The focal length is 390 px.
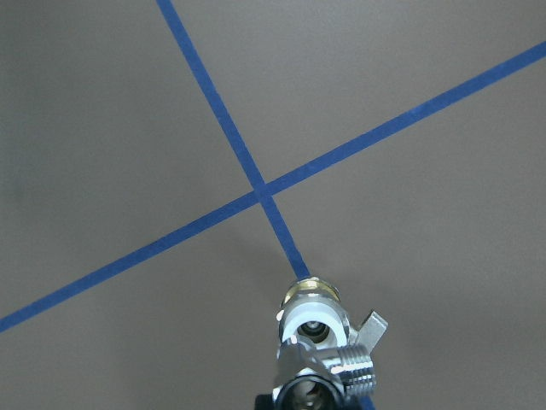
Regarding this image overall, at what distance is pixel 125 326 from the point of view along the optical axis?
1.014ft

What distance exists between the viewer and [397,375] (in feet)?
0.95

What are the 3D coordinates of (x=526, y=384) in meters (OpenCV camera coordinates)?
(0.182, 0.130, 0.280)

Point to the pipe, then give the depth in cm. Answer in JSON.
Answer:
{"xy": [328, 379], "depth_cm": 14.1}

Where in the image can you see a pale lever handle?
(372, 329)

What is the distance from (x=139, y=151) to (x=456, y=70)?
0.24 meters

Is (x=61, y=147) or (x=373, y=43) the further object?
(x=61, y=147)

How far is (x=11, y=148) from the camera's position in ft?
1.04

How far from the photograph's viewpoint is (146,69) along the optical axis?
0.998ft

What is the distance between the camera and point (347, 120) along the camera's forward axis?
0.950ft

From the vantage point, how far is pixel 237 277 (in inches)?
11.80

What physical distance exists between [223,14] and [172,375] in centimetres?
27.9

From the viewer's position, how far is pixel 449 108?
0.28m

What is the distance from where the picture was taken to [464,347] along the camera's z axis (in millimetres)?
284

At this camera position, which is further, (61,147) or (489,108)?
(61,147)

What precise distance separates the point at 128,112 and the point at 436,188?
9.41 inches

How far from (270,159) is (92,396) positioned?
0.773 ft

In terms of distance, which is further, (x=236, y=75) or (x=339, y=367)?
(x=236, y=75)

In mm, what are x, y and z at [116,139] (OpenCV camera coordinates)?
(-122, -50, 307)
